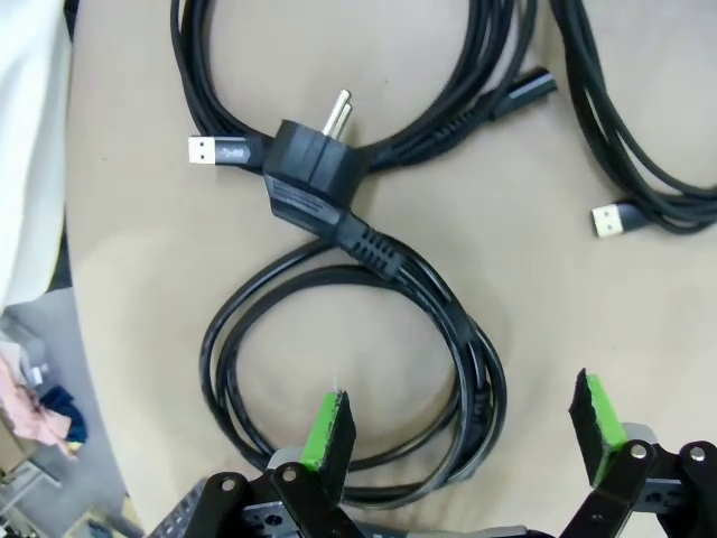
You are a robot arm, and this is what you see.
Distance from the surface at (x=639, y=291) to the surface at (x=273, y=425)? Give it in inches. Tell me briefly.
The real-world distance between the surface at (x=273, y=425) and the surface at (x=639, y=291) is approximately 8.6 in.
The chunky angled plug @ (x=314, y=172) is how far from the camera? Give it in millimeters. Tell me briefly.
Seen from the camera, the chunky angled plug @ (x=314, y=172) lies at a depth of 137 mm.
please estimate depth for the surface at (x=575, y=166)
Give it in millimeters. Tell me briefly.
The distance from the camera to the surface at (x=575, y=166) is 157 mm.
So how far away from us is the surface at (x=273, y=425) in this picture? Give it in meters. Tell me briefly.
Seen from the camera, the surface at (x=273, y=425) lies at a depth of 0.236 m.
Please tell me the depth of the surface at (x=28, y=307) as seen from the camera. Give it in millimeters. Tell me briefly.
Relative to the camera, the surface at (x=28, y=307) sits at a depth of 1678 mm.
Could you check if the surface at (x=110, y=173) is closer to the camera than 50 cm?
Yes.
